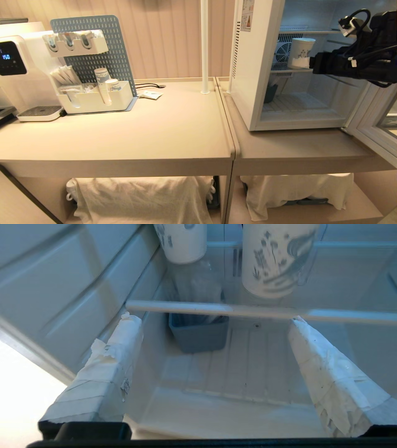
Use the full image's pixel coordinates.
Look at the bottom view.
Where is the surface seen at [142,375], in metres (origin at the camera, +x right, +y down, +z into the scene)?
(-0.079, 0.053, 0.276)

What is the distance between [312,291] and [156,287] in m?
0.230

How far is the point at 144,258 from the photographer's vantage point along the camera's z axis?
23.2cm

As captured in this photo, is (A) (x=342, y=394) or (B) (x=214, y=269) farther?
(B) (x=214, y=269)

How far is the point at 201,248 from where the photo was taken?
0.240 m

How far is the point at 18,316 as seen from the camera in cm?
12.4

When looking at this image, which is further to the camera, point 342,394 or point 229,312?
point 229,312

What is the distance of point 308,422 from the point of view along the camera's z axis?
10.03 inches

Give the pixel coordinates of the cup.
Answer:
[277,258]

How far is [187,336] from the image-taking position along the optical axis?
0.991 feet

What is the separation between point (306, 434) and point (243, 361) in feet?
0.410

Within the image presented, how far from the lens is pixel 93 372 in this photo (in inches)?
3.23

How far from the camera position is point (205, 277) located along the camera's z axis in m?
0.258

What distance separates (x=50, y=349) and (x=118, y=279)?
0.088m

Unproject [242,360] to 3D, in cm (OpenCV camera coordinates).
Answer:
(6.7, 3.8, 32.2)

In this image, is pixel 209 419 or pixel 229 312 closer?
pixel 229 312

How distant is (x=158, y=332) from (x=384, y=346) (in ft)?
0.964

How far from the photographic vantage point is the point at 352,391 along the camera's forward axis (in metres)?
0.072
